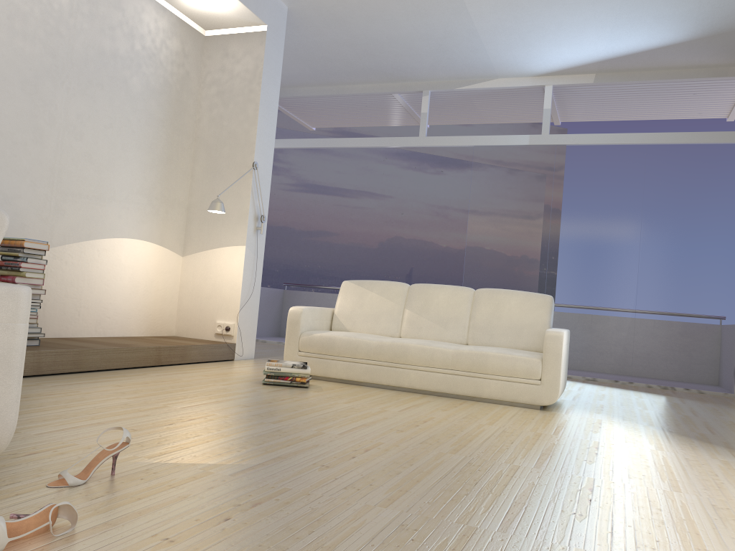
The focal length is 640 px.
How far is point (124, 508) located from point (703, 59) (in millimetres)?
7294

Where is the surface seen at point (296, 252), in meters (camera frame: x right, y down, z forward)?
(-1.42, -0.45, 12.67)

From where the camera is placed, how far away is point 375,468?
2407mm

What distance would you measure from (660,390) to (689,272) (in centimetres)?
134

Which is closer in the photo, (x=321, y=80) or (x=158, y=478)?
(x=158, y=478)

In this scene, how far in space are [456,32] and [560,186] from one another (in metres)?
2.19

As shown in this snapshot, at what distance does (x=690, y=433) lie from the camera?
13.0 feet

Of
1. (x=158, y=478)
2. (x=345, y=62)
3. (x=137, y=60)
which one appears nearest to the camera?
(x=158, y=478)

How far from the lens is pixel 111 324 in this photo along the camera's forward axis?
546 cm

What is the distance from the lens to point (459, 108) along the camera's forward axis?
8.93 m

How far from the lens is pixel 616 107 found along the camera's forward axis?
27.3 feet

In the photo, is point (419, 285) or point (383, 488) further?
point (419, 285)

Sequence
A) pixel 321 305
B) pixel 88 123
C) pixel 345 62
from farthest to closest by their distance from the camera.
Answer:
pixel 321 305, pixel 345 62, pixel 88 123

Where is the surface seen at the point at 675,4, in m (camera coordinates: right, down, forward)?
(2.79, -2.45, 5.77)

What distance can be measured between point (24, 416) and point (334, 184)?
10.5 m

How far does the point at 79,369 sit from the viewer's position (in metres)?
4.24

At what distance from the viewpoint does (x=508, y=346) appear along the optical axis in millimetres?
5050

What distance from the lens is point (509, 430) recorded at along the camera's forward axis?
349cm

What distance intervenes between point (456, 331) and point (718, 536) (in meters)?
3.31

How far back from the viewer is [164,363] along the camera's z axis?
5.05 m

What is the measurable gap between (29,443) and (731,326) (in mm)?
6817

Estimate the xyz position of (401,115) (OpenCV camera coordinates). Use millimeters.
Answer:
(509, -2383, 9497)

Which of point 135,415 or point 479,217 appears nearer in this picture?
point 135,415
